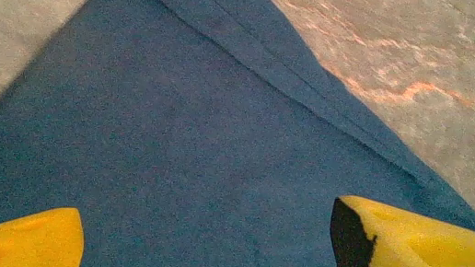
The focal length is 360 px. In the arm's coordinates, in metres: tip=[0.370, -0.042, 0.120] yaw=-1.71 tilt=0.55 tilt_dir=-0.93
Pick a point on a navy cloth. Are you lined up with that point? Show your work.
Navy cloth: at (178, 115)
Spot straight below the gripper: (128, 134)
Gap right in the image ≈ 0.027 m
Gap up in the image ≈ 0.009 m
Image right, in the arm's axes = (cos(yaw), sin(yaw)) = (cos(-1.71), sin(-1.71)) = (-0.139, -0.990)
Image up, in the arm's axes = (-sin(yaw), cos(yaw)) = (0.990, -0.139)
Move = gap right × image right + gap up × image up = 0.027 × (-0.139, -0.990) + 0.009 × (0.990, -0.139) = (0.005, -0.028) m
Goal = tip + move = (0.370, -0.042) + (0.005, -0.028) = (0.375, -0.070) m
Length of the move = √(0.005² + (-0.028)²) = 0.028 m
Lined up (within 0.02 m)? 0.028 ≥ 0.02, so no
